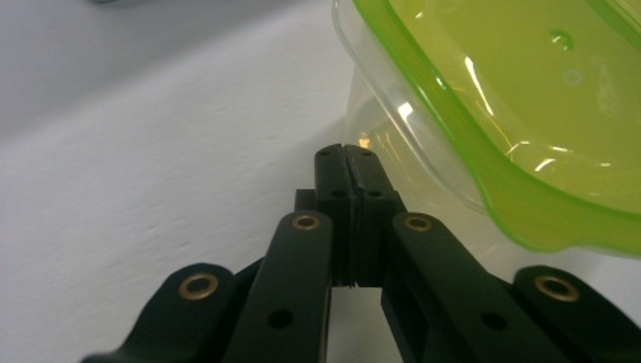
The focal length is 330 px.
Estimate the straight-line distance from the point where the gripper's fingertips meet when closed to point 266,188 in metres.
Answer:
0.030

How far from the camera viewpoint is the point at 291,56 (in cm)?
14.2

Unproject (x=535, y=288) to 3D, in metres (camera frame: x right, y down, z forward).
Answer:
(0.040, 0.020, 0.060)

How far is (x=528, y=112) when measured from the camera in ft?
0.473

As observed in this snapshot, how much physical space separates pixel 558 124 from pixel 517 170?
0.152ft

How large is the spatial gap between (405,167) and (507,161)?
39mm

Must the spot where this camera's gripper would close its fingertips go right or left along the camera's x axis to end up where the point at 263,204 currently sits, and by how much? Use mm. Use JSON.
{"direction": "left", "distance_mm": 30}

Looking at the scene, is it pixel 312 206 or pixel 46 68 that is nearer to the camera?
pixel 312 206

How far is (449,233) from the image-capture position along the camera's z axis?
74 mm

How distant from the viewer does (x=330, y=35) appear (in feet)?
0.488

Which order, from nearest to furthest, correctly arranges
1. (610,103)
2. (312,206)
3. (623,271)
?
(312,206) < (623,271) < (610,103)

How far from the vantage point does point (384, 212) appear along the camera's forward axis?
0.083 meters

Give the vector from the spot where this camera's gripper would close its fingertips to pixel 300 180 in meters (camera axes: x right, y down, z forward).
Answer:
(-0.017, -0.002, 0.009)

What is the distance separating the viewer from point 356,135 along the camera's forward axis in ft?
0.395

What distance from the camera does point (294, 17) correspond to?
150 mm

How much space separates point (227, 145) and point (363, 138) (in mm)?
50

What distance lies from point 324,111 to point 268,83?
26mm

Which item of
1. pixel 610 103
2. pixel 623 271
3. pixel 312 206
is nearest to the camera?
pixel 312 206

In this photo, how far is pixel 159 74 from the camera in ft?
0.423

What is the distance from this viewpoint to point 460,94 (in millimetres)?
141

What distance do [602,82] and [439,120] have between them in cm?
10.5

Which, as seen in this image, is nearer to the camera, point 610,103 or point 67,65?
point 67,65

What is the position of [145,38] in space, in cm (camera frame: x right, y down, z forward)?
(-7.2, -5.9, 13.4)

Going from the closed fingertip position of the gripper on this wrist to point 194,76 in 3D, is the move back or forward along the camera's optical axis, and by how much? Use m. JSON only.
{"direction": "forward", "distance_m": 0.019}

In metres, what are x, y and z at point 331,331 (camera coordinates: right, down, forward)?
(0.004, 0.047, 0.103)

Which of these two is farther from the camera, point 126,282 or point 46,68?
point 46,68

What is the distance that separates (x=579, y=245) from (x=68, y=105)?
0.613 feet
